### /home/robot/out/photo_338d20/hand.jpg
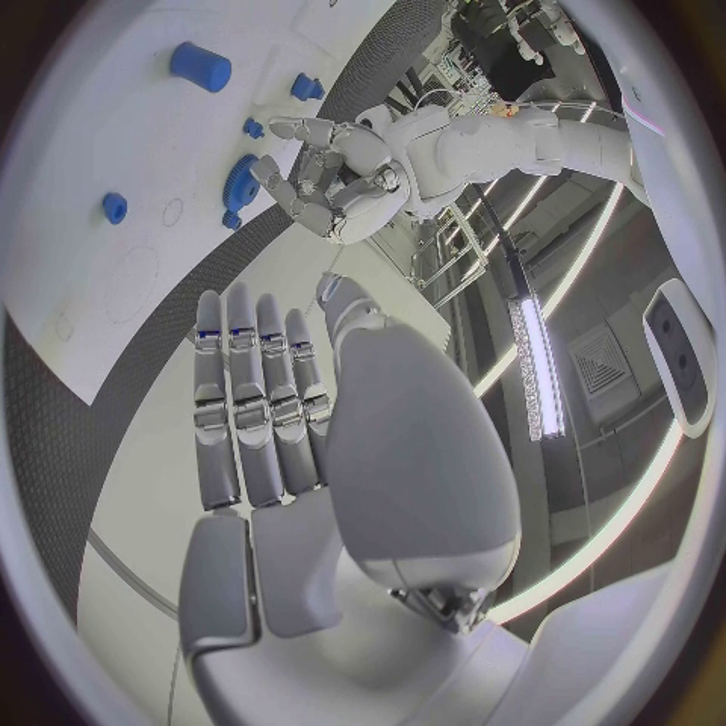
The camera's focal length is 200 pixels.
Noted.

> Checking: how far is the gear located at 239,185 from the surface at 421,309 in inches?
~47.1 inches
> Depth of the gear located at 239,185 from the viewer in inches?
~7.2 inches
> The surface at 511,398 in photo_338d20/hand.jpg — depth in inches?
~60.7 inches
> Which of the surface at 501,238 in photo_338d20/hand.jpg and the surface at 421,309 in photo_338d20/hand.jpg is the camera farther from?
the surface at 421,309 in photo_338d20/hand.jpg
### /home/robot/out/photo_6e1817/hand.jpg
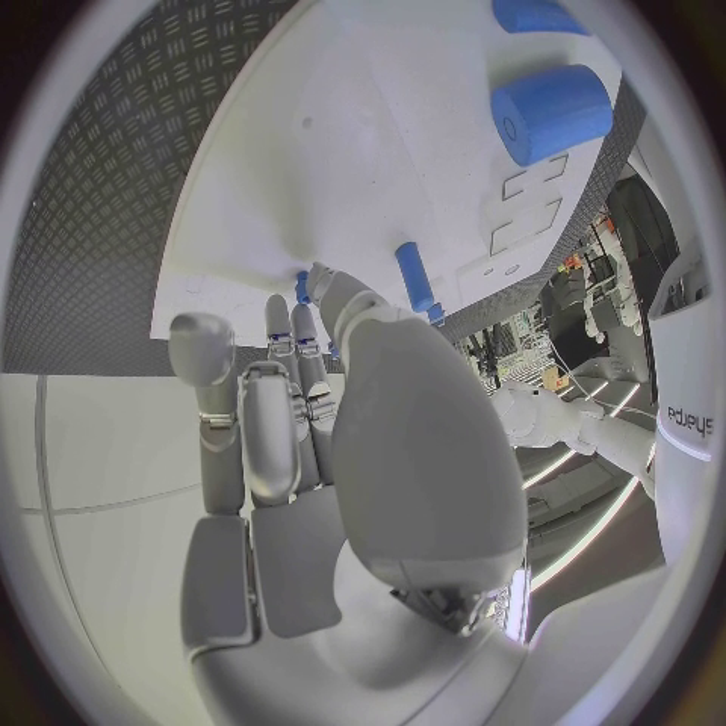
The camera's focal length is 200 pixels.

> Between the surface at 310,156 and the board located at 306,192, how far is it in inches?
~0.7 inches
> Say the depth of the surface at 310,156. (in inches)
~2.9 inches
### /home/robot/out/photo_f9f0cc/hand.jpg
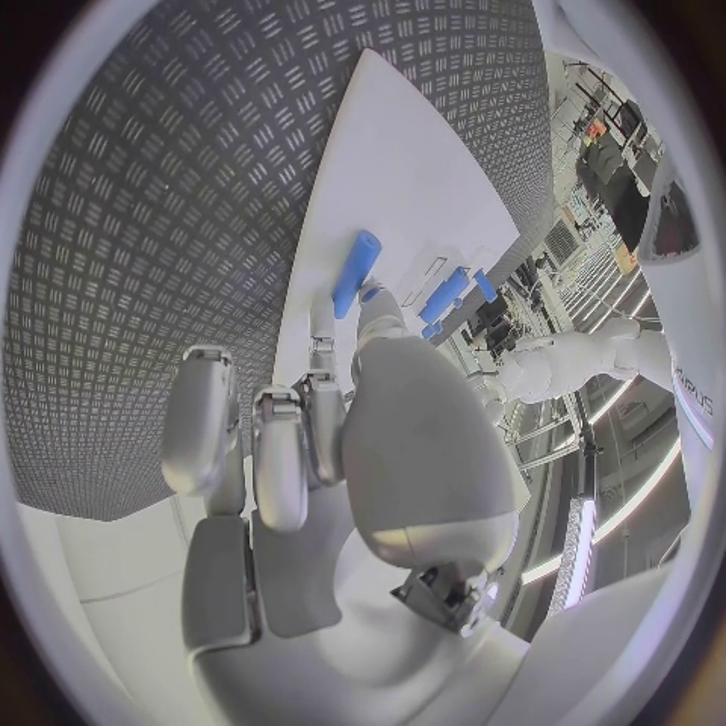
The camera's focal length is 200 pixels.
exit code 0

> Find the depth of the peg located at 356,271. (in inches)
~4.3 inches
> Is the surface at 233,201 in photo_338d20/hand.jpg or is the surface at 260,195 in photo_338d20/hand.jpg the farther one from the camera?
the surface at 260,195 in photo_338d20/hand.jpg
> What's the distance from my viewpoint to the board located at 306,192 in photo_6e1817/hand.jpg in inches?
~3.6 inches
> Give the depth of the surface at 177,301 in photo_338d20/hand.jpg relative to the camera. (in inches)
~8.6 inches
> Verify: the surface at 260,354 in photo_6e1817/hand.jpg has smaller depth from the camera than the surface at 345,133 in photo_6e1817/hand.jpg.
no
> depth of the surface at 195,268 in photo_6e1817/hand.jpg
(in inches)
~4.0 inches
